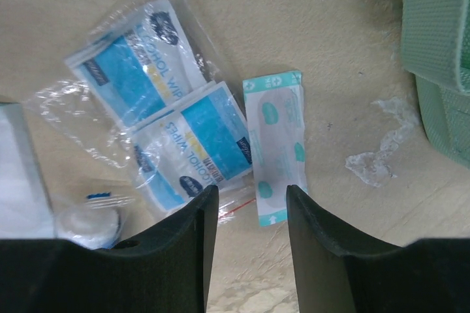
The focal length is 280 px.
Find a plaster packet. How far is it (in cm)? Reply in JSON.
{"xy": [273, 91], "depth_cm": 13.7}
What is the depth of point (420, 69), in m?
0.103
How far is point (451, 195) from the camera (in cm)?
19.0
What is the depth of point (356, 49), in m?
0.140
